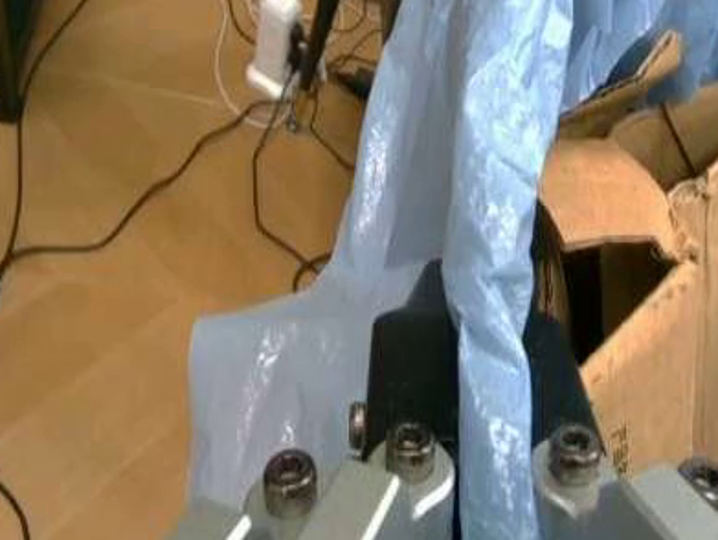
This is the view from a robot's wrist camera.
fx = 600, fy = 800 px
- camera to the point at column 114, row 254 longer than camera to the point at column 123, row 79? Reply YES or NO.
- NO
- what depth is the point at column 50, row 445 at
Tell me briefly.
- Around 0.91 m.
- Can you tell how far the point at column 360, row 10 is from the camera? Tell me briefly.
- It's about 1.62 m away.
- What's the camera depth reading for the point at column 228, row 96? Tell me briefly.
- Its depth is about 1.34 m.
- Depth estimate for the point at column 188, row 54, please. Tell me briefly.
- I'd say 1.38 m.
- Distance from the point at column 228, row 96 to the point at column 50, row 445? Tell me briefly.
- Straight line: 0.67 m.
